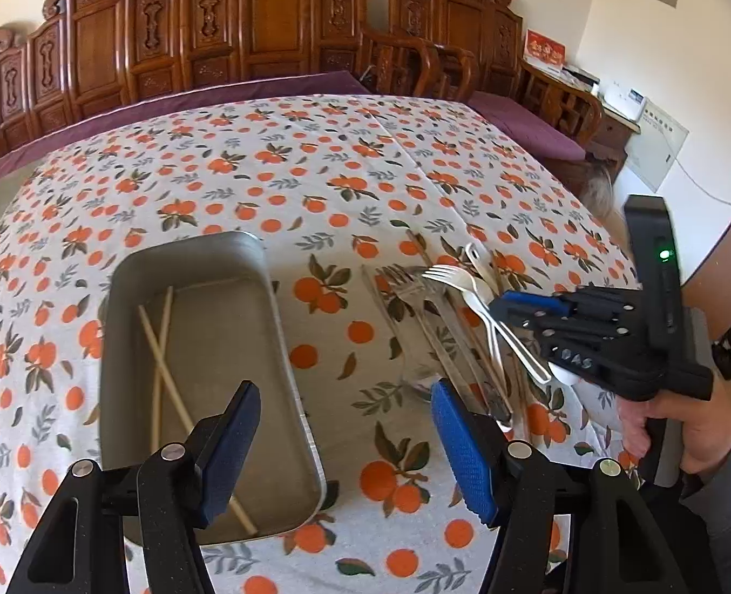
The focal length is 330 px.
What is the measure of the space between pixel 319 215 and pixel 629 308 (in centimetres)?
30.3

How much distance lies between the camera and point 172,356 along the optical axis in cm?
21.8

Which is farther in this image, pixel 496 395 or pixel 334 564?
pixel 496 395

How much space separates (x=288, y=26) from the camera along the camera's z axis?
35.34 inches

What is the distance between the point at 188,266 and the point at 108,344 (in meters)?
0.096

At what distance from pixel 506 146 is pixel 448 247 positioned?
384 mm

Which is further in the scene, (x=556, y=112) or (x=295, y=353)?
(x=556, y=112)

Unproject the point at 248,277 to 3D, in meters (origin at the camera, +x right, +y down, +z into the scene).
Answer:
(-0.099, -0.016, 0.269)

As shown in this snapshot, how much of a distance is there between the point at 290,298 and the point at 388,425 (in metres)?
0.129

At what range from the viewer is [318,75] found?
1032 millimetres

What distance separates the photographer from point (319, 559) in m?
0.154

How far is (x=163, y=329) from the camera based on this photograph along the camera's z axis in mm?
226

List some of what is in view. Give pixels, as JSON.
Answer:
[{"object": "metal tray", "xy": [283, 366]}]

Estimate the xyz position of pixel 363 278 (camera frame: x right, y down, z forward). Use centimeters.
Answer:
(-0.2, -1.7, 29.6)

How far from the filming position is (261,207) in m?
0.341

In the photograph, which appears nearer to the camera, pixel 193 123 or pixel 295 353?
pixel 295 353

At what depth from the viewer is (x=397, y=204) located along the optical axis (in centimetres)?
37.5

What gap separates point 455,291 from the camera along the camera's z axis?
0.985ft
